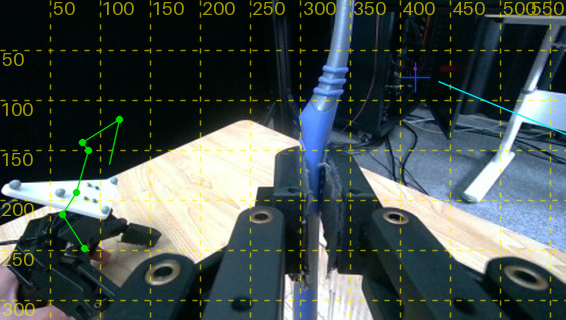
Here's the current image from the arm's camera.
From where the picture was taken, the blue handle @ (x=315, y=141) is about 9.7 cm away.
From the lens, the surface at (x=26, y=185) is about 21.8 cm away.
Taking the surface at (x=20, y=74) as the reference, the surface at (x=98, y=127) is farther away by 15.6 cm.
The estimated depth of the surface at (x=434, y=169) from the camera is 139.3 cm.
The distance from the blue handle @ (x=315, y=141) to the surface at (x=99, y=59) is 81.6 cm.
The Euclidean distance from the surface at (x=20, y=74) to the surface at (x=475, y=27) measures 149.8 cm.
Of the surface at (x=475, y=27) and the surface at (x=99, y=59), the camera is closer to the surface at (x=99, y=59).
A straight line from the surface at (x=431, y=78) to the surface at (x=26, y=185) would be 186.3 cm long.
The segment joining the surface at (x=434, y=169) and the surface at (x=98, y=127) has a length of 138.1 cm.
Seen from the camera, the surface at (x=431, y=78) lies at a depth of 167.0 cm.
